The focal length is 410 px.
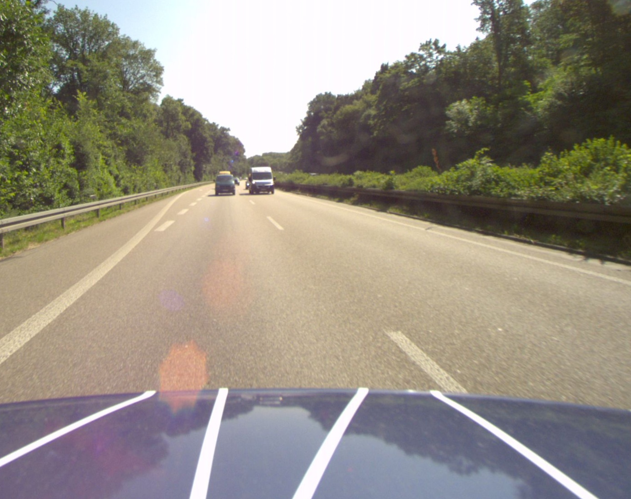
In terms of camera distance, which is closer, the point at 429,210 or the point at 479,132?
the point at 429,210

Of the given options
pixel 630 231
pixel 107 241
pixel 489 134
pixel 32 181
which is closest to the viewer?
pixel 630 231

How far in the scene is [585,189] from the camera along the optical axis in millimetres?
9898

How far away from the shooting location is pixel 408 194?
1624cm

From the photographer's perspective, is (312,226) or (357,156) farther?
(357,156)

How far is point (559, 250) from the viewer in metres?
9.11

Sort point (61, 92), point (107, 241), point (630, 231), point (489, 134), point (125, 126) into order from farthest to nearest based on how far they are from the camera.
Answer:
point (61, 92)
point (489, 134)
point (125, 126)
point (107, 241)
point (630, 231)

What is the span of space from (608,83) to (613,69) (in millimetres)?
1158

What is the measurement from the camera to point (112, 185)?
22959mm

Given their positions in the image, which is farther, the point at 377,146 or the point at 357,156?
the point at 357,156

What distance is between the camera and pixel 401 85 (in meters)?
51.2

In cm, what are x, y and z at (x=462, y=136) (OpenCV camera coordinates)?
(1429, -1173, 4492)

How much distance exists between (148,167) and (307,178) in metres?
16.0

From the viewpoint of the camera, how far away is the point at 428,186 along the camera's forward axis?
15.3 m

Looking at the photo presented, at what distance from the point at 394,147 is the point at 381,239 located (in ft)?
158

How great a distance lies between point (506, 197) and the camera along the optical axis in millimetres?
11065

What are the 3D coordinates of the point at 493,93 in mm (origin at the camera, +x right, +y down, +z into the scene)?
(20931, -19240, 53954)

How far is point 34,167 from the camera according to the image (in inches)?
517

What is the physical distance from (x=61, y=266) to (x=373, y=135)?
59.7m

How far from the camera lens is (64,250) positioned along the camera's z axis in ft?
30.3

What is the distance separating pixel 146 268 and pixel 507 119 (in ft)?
137

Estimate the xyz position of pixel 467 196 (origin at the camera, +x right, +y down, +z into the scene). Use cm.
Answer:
(397, -154, 1243)

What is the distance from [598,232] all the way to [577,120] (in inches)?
986
